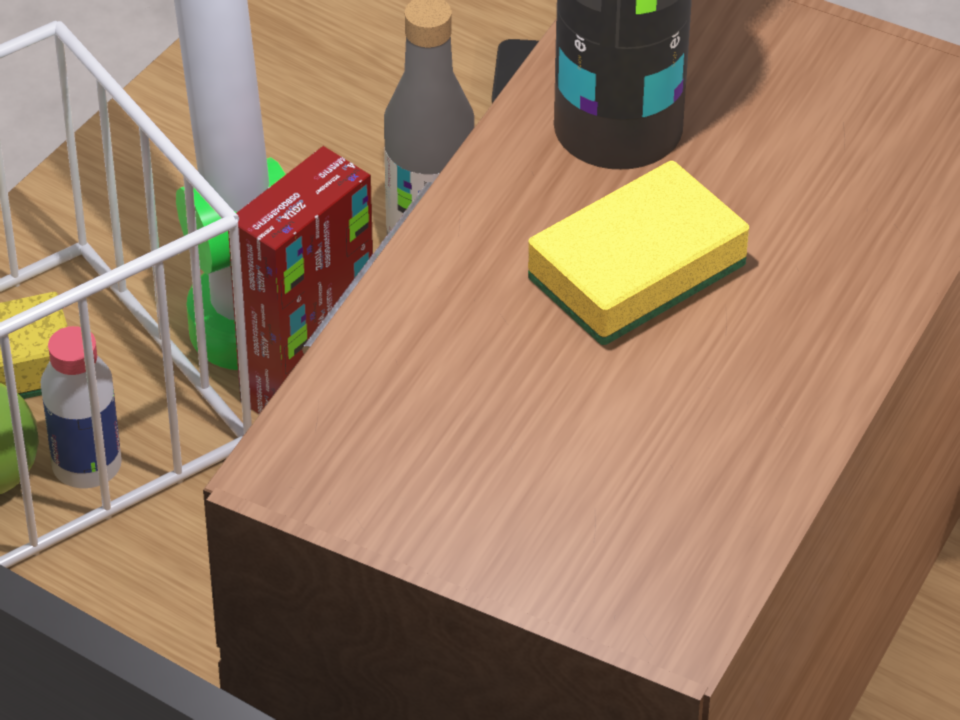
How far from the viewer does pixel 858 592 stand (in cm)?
196.9

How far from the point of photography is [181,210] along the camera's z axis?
7.289ft

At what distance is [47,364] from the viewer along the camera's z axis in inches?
88.24

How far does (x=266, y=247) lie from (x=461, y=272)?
0.245 meters

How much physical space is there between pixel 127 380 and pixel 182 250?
9.10 inches

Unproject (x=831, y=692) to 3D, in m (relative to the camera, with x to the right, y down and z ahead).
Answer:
(0.207, 0.196, 2.000)

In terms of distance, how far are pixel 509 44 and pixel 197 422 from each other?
419 mm

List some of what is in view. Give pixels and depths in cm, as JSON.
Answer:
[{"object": "bottle", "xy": [76, 411], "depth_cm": 215.2}]

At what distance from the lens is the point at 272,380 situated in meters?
2.211

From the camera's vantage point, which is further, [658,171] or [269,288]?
[269,288]

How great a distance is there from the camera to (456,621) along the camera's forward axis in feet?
5.773

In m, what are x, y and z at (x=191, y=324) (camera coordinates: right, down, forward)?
(-0.193, -0.024, 2.272)

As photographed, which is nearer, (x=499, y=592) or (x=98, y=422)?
(x=499, y=592)

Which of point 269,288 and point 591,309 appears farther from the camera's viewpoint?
point 269,288

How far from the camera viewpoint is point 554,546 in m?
1.773

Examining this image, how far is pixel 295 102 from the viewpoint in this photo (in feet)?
8.058

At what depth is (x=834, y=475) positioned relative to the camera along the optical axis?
71.13 inches

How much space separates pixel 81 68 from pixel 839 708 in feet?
5.652
